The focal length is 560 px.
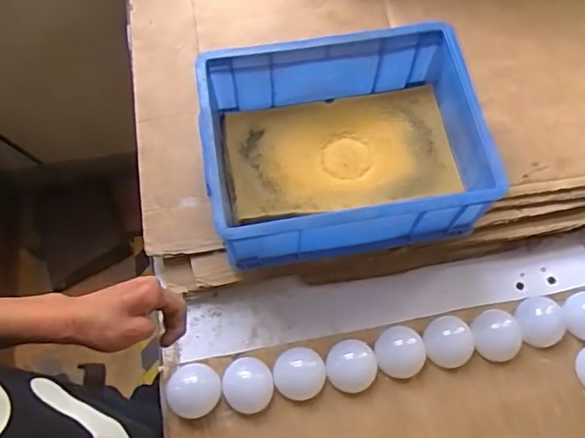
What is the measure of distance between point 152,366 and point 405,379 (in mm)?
882

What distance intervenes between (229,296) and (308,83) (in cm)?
32.0

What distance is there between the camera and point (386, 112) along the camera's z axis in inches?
30.58

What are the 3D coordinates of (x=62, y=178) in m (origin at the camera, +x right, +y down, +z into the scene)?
(-0.636, -0.112, 1.537)

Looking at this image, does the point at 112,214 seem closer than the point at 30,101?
No

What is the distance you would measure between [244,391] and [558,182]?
52.2 cm

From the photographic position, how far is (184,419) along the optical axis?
2.284ft

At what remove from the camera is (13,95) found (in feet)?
4.315

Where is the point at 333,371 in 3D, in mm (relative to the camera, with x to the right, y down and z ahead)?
(53, 195, 709)

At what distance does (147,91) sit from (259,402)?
504 mm

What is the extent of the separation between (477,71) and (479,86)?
28 mm

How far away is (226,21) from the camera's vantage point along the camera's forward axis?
0.918 m

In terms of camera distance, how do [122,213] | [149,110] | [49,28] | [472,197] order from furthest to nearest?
[122,213]
[49,28]
[149,110]
[472,197]

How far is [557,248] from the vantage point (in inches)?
32.09

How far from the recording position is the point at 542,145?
2.667 feet

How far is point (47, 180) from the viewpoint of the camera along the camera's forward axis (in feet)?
5.042

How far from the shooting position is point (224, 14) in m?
0.924

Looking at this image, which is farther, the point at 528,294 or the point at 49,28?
the point at 49,28

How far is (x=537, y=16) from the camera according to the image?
918mm

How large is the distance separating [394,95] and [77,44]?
0.790 m

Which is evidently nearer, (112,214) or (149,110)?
(149,110)

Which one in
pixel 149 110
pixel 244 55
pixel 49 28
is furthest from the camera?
pixel 49 28

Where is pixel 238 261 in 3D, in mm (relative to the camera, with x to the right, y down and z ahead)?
(-69, 54, 706)
